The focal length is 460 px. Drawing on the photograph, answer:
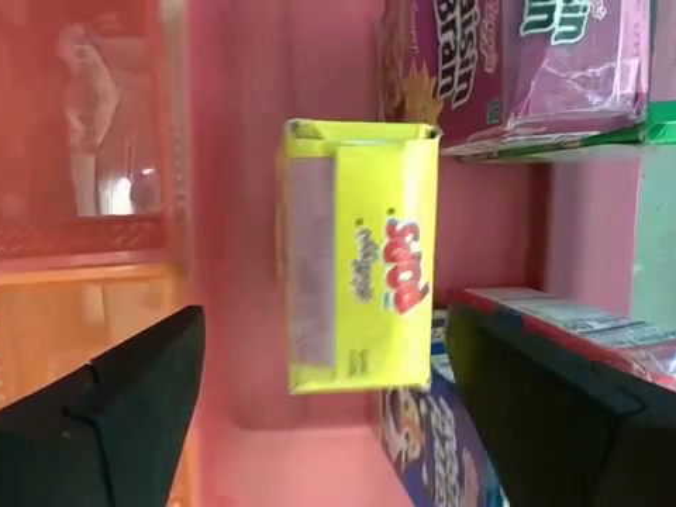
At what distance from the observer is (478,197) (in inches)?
10.16

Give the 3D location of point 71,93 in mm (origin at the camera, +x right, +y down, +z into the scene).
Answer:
(-131, -78, 212)

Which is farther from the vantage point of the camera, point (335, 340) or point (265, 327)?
point (265, 327)

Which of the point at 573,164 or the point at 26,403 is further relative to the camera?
the point at 573,164

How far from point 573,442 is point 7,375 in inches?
9.98

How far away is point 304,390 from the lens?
0.414 ft

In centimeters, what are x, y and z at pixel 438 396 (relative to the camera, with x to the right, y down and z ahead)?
(3.6, 5.2, 17.2)

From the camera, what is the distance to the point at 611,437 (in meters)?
0.065

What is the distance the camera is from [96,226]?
0.218 metres

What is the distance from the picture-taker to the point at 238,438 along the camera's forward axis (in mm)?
251

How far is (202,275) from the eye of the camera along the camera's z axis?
237 mm

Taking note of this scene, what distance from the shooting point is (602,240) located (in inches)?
8.94

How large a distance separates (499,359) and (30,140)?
0.231 metres

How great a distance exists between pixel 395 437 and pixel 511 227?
13.0 cm

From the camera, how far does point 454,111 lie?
15.6 cm

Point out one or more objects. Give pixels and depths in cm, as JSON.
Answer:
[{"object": "yellow carton", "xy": [359, 254], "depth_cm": 11.8}, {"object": "pink tray", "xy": [226, 211], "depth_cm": 23.5}]

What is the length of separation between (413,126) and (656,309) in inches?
54.50

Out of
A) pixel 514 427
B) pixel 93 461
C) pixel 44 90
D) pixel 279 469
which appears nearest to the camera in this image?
pixel 93 461
